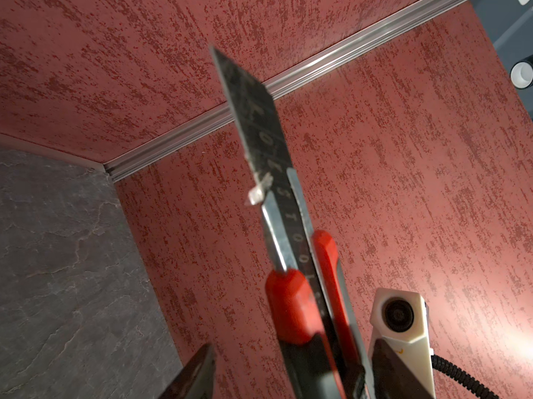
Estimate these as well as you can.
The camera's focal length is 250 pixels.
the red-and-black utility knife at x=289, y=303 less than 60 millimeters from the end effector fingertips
yes

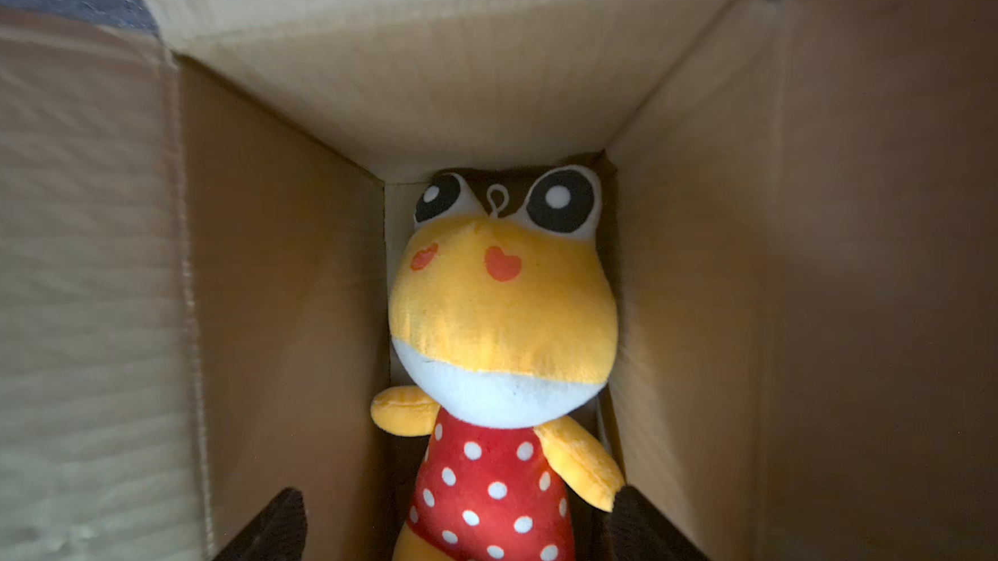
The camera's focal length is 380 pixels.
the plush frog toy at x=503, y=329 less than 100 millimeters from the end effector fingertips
yes

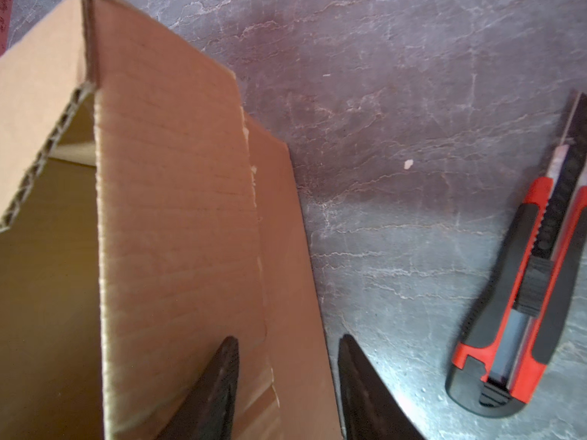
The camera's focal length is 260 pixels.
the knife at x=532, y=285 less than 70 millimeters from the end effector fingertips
no

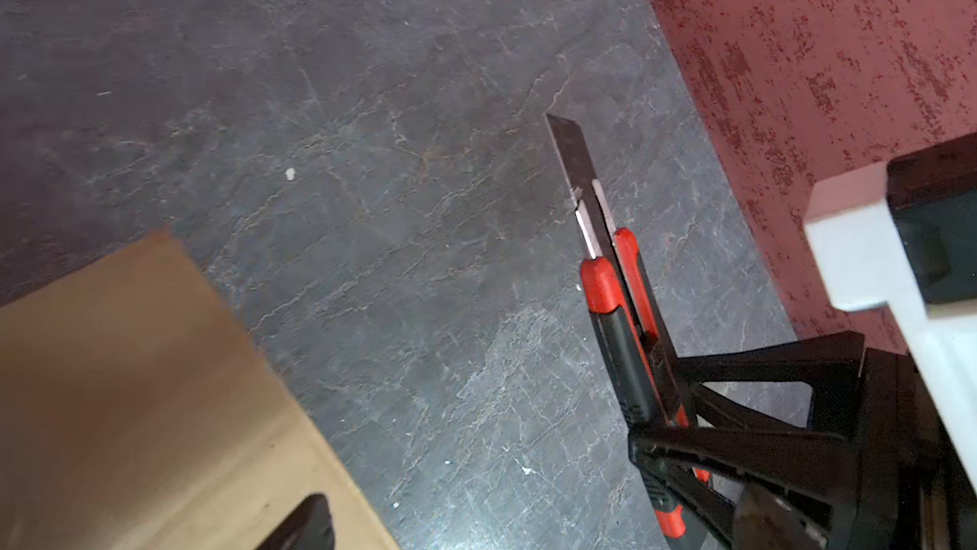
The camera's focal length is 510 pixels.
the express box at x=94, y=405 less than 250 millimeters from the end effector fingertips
yes

